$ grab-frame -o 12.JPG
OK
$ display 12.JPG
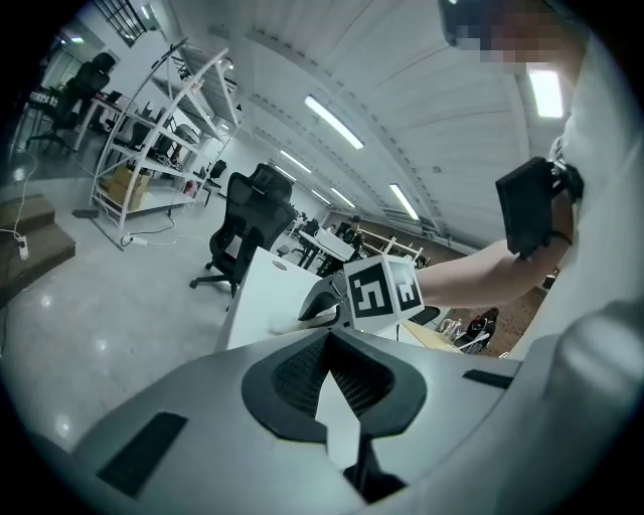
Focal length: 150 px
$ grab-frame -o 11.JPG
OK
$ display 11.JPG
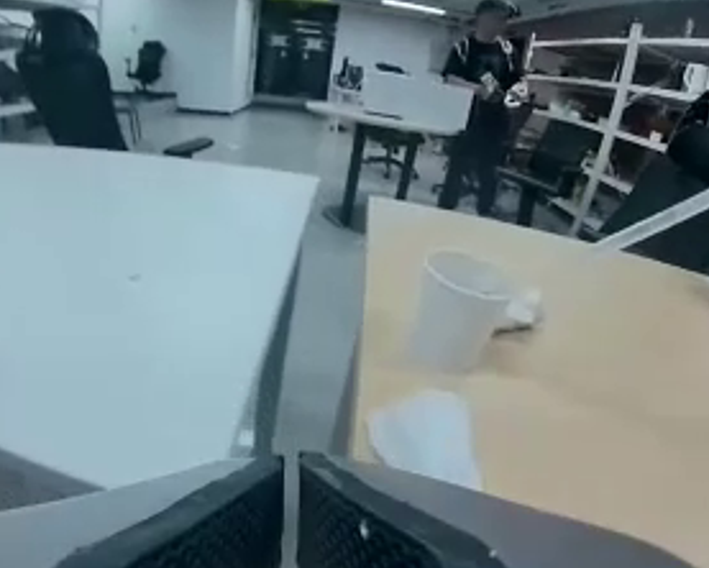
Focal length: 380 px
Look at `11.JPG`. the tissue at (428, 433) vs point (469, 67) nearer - the tissue at (428, 433)
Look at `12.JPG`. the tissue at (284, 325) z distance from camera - 0.26 metres
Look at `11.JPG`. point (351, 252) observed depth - 2.29 metres
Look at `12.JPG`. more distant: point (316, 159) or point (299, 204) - point (299, 204)
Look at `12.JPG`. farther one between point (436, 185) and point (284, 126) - point (284, 126)
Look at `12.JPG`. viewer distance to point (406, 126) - 1.65 metres
